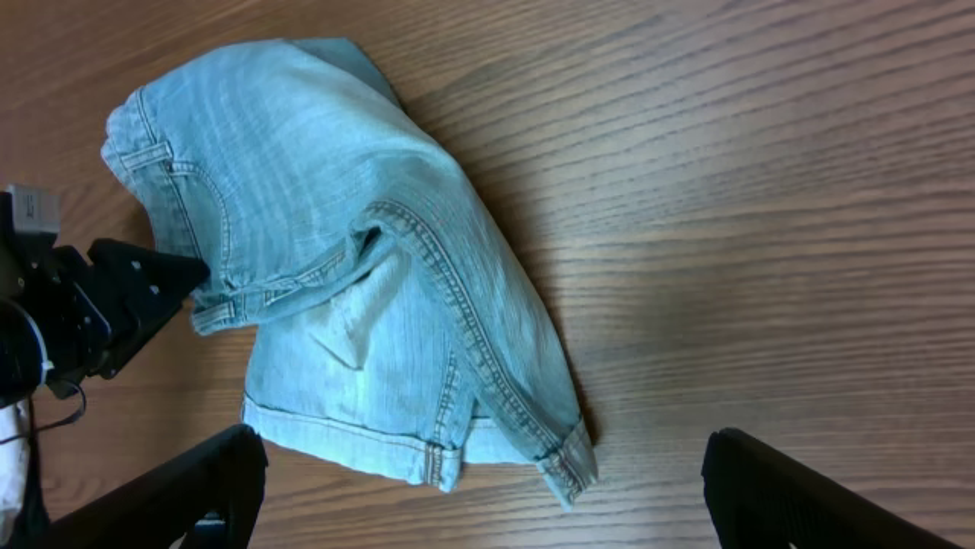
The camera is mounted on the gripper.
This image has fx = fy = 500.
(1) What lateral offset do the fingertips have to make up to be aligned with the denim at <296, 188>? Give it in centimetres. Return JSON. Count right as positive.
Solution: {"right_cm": -12.9}
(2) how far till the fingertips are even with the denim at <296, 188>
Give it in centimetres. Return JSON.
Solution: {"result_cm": 25.6}
